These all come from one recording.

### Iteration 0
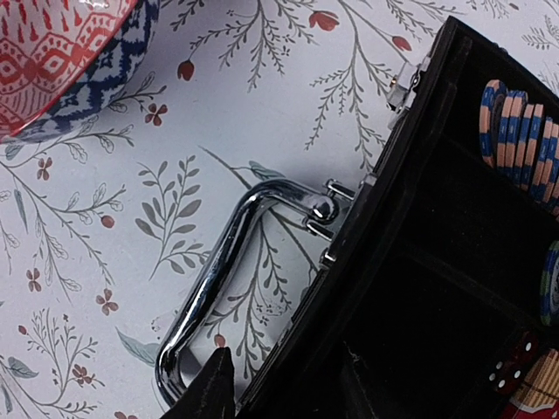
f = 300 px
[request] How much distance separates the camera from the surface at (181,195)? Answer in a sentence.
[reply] The distance between the lens and the surface at (181,195) is 124 mm.
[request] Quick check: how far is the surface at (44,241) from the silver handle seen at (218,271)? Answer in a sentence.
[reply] The real-world distance between the surface at (44,241) and the silver handle seen at (218,271) is approximately 103 mm.

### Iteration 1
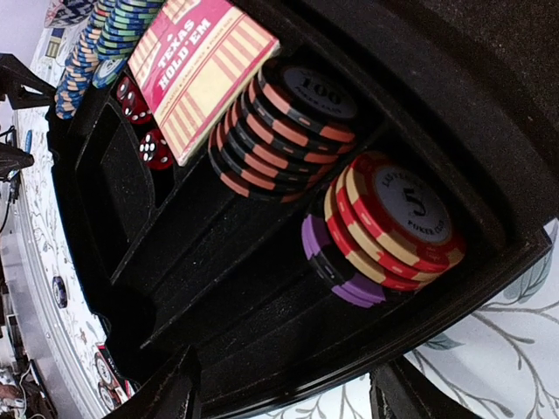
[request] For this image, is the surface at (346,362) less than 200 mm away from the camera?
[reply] Yes.
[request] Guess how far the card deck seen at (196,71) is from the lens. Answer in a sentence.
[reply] The image puts the card deck seen at (196,71) at a depth of 114 mm.
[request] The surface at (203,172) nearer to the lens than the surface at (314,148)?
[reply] No.

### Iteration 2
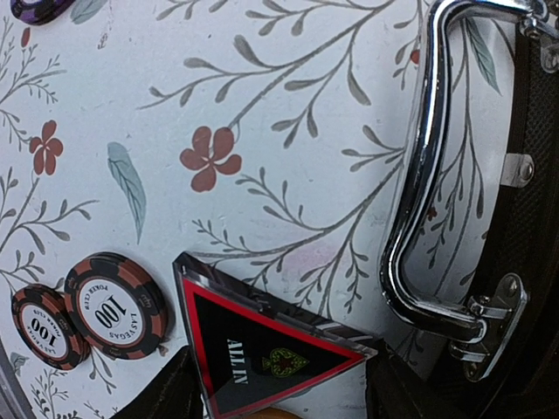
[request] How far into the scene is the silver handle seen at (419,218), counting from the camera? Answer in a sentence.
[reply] The scene depth at the silver handle seen at (419,218) is 75 mm.
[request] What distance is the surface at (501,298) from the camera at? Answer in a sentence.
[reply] In this image, the depth of the surface at (501,298) is roughly 66 mm.
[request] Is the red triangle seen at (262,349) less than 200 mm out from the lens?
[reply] Yes.
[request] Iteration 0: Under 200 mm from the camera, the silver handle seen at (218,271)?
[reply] Yes.

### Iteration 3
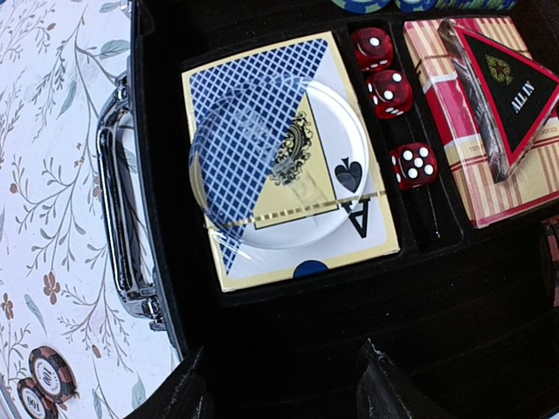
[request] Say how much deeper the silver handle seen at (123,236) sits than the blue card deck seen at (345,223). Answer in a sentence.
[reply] How much farther the silver handle seen at (123,236) is than the blue card deck seen at (345,223) from the camera: 32 mm.
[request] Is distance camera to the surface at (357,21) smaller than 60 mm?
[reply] No.
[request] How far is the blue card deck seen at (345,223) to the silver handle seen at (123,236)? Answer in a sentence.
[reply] The Euclidean distance from the blue card deck seen at (345,223) to the silver handle seen at (123,236) measures 102 mm.

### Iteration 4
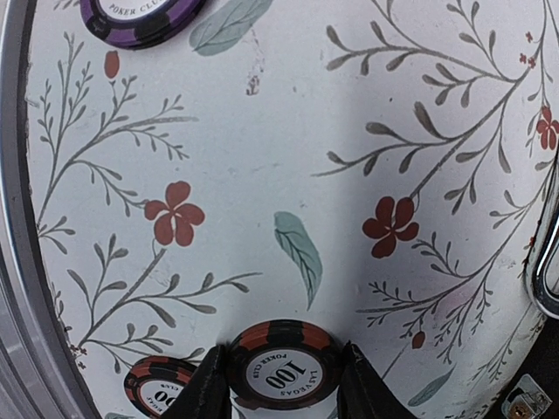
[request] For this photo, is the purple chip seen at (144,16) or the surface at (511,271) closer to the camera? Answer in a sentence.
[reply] Looking at the purple chip seen at (144,16) and the surface at (511,271), the camera sits closer to the purple chip seen at (144,16).
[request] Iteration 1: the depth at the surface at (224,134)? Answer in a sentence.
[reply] Measured from the camera, the surface at (224,134) is 86 mm away.
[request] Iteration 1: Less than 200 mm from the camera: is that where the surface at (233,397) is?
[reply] Yes.

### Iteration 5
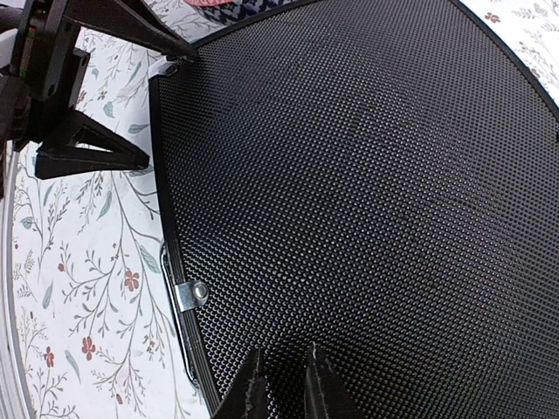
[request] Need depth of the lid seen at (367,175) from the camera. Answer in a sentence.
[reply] The image puts the lid seen at (367,175) at a depth of 110 mm.
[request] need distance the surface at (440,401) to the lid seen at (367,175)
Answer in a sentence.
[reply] The direct distance between the surface at (440,401) and the lid seen at (367,175) works out to 89 mm.
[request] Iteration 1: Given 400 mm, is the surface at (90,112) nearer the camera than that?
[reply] Yes.
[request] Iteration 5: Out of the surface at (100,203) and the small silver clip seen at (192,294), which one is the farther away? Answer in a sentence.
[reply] In terms of distance to the camera, between the surface at (100,203) and the small silver clip seen at (192,294) the larger belongs to the surface at (100,203).
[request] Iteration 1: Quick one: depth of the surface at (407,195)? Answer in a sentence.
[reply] In camera coordinates, the surface at (407,195) has a depth of 74 mm.
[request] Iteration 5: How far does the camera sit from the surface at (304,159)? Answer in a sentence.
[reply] The surface at (304,159) appears at a camera distance of 119 mm.
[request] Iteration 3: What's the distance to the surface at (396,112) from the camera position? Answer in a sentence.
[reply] The range from the camera to the surface at (396,112) is 107 mm.
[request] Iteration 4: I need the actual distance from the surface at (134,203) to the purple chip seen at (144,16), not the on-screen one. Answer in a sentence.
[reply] A straight line from the surface at (134,203) to the purple chip seen at (144,16) would be 53 mm long.
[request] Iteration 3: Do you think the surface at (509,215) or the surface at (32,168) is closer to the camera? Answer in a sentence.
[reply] Of the two, the surface at (509,215) and the surface at (32,168), the one nearest the camera is the surface at (509,215).
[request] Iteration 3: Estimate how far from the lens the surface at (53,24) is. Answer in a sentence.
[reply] In camera coordinates, the surface at (53,24) has a depth of 159 mm.
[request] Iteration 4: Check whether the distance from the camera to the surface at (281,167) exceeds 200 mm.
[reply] No.
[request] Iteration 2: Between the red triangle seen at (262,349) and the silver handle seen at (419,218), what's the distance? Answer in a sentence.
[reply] The segment joining the red triangle seen at (262,349) and the silver handle seen at (419,218) has a length of 59 mm.
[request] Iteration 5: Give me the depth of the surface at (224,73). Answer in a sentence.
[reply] The estimated depth of the surface at (224,73) from the camera is 146 mm.
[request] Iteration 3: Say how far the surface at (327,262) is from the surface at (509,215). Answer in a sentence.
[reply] The surface at (327,262) and the surface at (509,215) sit about 75 mm from each other.
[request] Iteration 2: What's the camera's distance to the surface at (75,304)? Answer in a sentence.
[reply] The z-distance from the camera to the surface at (75,304) is 84 mm.
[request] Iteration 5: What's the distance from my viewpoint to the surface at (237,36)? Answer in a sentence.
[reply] The surface at (237,36) appears at a camera distance of 155 mm.
